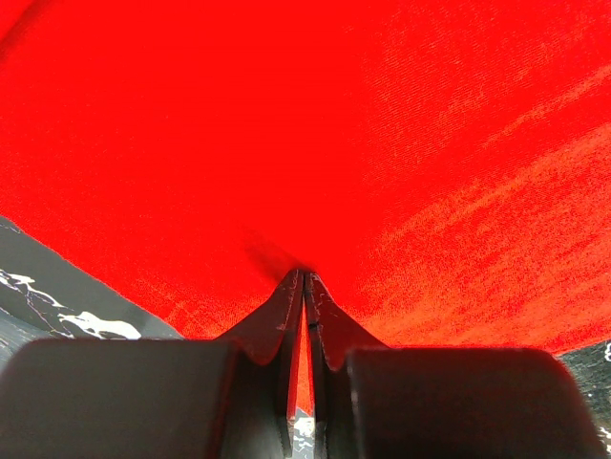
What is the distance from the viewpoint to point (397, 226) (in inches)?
5.23

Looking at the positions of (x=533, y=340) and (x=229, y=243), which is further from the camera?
(x=533, y=340)

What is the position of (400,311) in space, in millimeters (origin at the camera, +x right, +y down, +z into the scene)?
(40, 34, 161)

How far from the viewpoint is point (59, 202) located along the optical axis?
0.135 meters

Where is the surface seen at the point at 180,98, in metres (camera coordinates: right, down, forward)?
(-0.037, -0.039, 0.109)

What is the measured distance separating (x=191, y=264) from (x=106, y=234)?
1.34 inches

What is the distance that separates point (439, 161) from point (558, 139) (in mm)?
35

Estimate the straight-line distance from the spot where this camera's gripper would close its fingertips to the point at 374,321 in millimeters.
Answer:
42

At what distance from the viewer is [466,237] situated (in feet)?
0.442

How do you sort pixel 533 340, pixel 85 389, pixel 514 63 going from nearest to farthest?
1. pixel 85 389
2. pixel 514 63
3. pixel 533 340

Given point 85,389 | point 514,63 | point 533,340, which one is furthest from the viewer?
point 533,340

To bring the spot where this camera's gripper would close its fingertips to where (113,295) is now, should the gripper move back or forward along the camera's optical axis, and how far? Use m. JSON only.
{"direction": "forward", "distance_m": 0.020}

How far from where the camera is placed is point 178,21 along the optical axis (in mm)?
96

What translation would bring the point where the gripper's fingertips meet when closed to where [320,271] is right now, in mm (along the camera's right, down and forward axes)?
(7, -4, 0)

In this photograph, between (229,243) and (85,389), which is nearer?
(85,389)

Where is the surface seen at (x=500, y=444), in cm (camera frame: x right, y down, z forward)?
(1.5, 1.7, 2.9)

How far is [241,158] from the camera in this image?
12.0 cm

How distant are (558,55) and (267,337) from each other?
0.342ft

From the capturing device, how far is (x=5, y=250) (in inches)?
6.05

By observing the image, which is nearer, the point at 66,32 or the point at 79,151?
the point at 66,32

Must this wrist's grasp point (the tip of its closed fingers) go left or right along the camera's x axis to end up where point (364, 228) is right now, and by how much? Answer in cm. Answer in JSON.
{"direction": "right", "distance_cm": 2.3}

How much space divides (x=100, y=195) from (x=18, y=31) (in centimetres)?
5.2

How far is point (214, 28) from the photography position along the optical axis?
0.096 m

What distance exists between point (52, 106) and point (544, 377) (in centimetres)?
13.7

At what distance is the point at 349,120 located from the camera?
110 millimetres

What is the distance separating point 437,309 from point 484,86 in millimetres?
93

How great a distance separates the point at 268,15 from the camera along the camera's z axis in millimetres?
94
